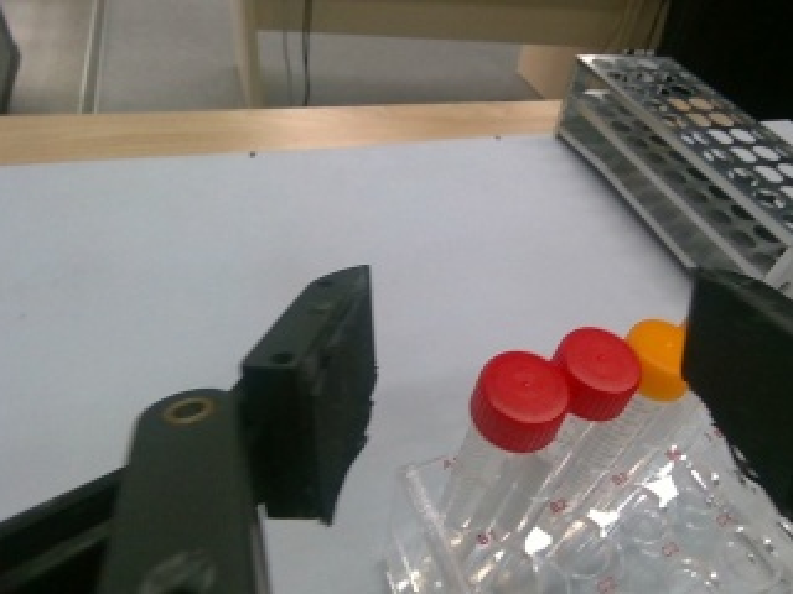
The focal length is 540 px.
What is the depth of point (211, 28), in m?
2.185
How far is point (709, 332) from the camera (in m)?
0.099
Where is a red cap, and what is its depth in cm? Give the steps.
Location: (521, 399)
Endpoints: (498, 443), (541, 357)
Size in pixels = sqrt((541 - 498)^2 + (443 - 357)^2) = 96 px
True size ≈ 2.2 cm
Depth = focal length * true size / size in pixels = 540 * 2.2 / 96 = 12.4 cm
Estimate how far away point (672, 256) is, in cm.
38.6
